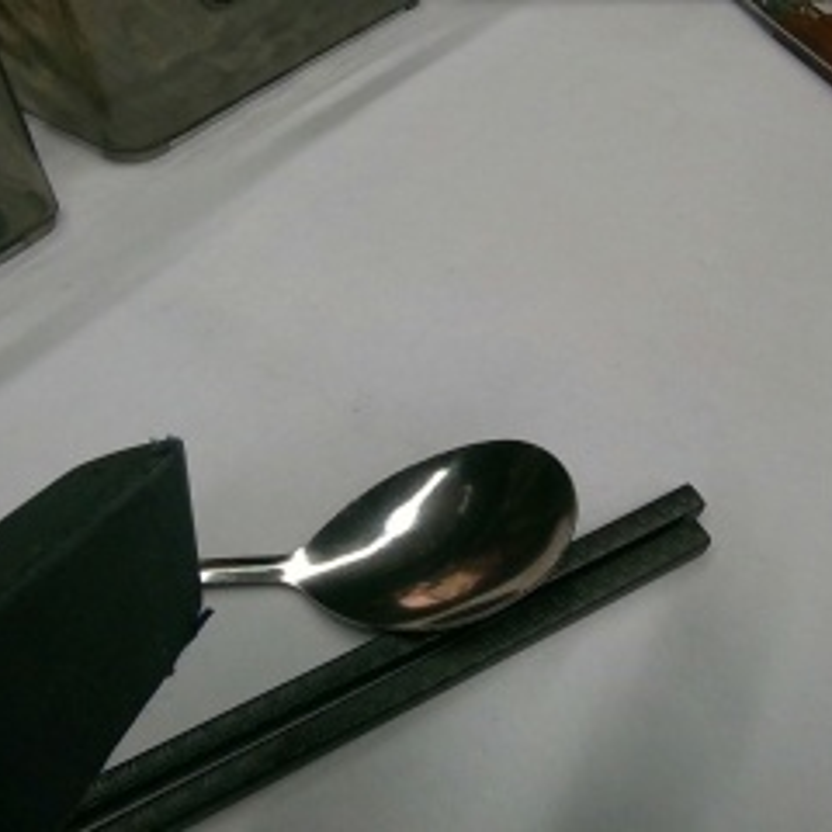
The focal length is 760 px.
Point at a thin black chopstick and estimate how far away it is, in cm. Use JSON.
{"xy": [192, 774], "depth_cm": 11.6}
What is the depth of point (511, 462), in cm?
14.0
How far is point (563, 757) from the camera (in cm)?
12.5
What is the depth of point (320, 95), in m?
0.246
